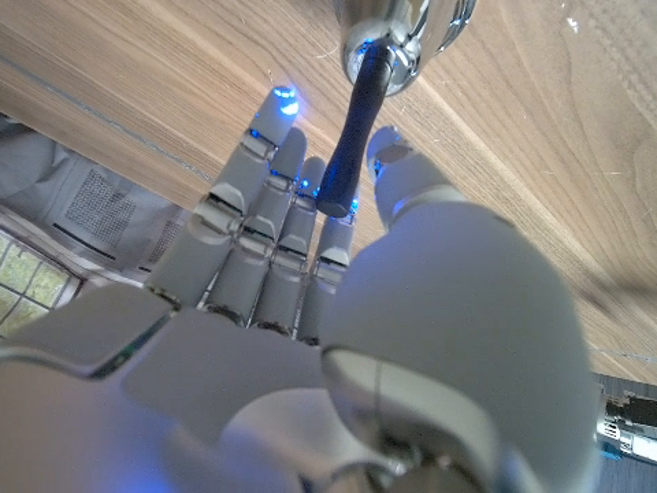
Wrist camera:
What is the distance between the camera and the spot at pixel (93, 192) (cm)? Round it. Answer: Approx. 60 centimeters
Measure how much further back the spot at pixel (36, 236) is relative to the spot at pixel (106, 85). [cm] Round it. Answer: Approx. 18 centimeters
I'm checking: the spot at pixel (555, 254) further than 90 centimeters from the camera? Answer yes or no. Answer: No
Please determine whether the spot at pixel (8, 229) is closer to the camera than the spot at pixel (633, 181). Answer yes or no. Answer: No
